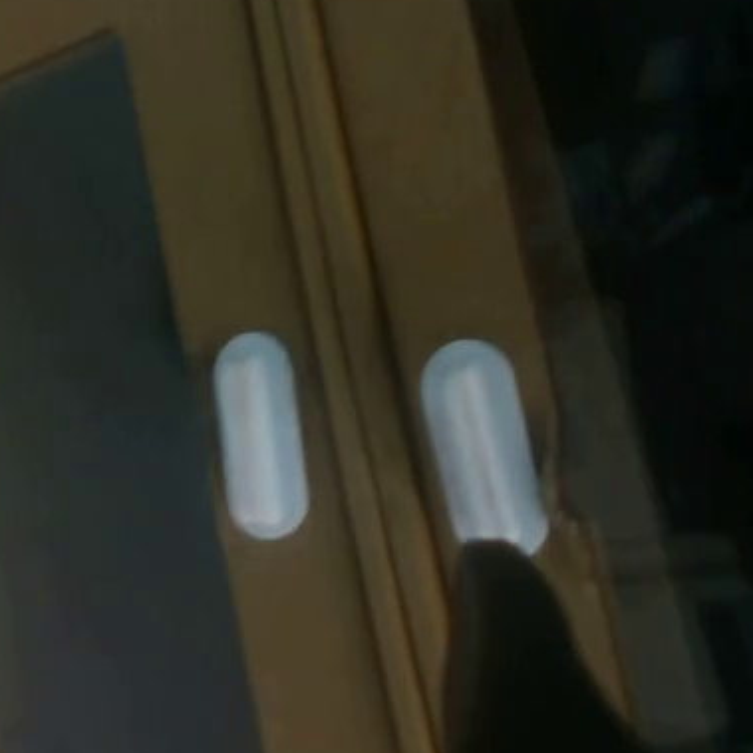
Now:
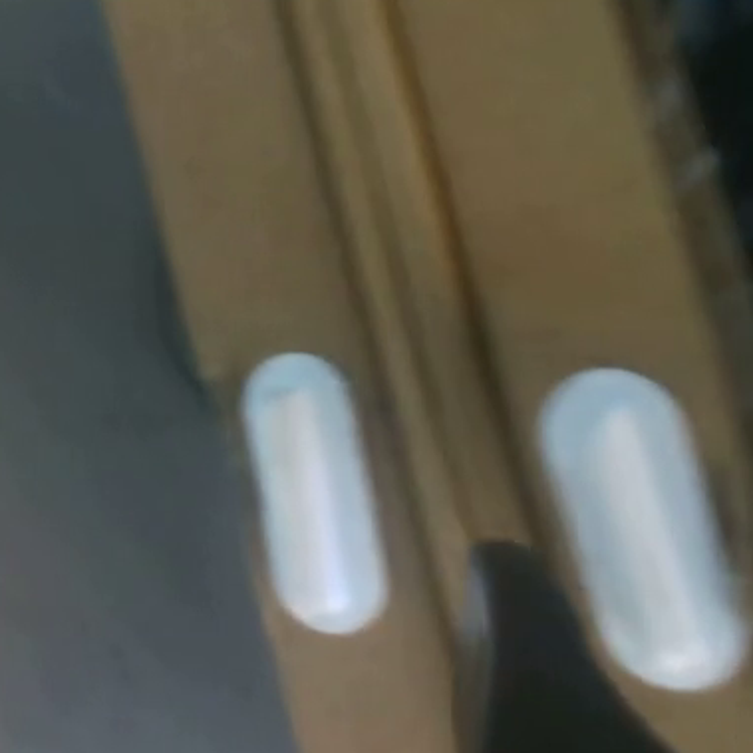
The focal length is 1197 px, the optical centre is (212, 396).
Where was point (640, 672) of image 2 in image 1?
[475, 540]
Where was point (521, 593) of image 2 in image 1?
on the gripper
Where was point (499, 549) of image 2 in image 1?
on the gripper
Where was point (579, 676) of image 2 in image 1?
on the gripper
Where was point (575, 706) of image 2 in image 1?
on the gripper
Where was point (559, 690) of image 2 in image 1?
on the gripper
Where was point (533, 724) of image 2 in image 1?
on the gripper
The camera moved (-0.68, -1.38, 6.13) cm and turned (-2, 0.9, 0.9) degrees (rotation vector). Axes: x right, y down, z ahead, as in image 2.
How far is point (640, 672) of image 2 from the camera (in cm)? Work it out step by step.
In image 1: (475, 540)
Lens distortion: small
With the camera's turn undone = (475, 540) rotated by (2, -0.9, -0.9) degrees = (456, 493)
Shift in x = 456 − 640 = -184 px
Pixels from centre = 456 − 212 = 244 px
Depth = (focal length × move right − pixels from centre × move ahead) ÷ shift = (1197 × (-0.68) − 244 × 6.13) ÷ (-184) = (-813.96 − 1495.72) ÷ (-184) = -2309.68 ÷ (-184) = 12.6 cm
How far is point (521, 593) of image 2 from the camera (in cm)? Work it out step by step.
In image 1: it moves with the camera, so can't triangulate
Estimated depth ≈ 10.0 cm
